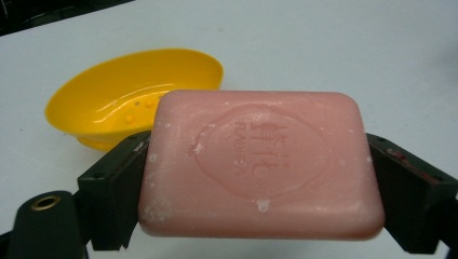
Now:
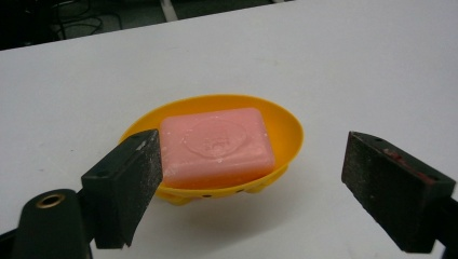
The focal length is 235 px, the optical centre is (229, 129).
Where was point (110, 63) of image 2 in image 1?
[58, 48]
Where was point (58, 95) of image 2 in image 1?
[7, 83]
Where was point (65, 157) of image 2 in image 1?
[14, 135]
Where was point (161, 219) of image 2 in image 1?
hidden
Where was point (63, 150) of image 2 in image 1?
[12, 130]
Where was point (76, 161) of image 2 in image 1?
[25, 138]
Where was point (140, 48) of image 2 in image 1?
[88, 32]
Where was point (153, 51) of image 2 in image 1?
[101, 33]
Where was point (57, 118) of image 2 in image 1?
[6, 103]
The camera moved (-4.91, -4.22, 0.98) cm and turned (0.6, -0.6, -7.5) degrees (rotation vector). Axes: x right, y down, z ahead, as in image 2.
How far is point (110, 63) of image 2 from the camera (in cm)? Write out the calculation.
In image 1: (58, 48)
Lens distortion: small
Corrected for the turn = (58, 48) rotated by (-0.6, 0.6, 7.5) degrees = (74, 30)
Parallax in x = 74 - 110 = -36 px
Pixels from centre = 74 - 229 = -155 px
Depth = (focal length × move right - pixels from centre × move ahead) / parallax = (235 × (-4.91) - (-155) × 0.98) / (-36) = (-1153.85 - (-151.9)) / (-36) = -1001.95 / (-36) = 27.8 cm
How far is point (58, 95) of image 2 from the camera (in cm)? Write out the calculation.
In image 1: (7, 83)
Lens distortion: small
Corrected for the turn = (7, 83) rotated by (-0.6, 0.6, 7.5) degrees = (20, 58)
Parallax in x = 20 - 58 = -38 px
Pixels from centre = 20 - 229 = -209 px
Depth = (focal length × move right - pixels from centre × move ahead) / parallax = (235 × (-4.91) - (-209) × 0.98) / (-38) = (-1153.85 - (-204.82)) / (-38) = -949.03 / (-38) = 25.0 cm
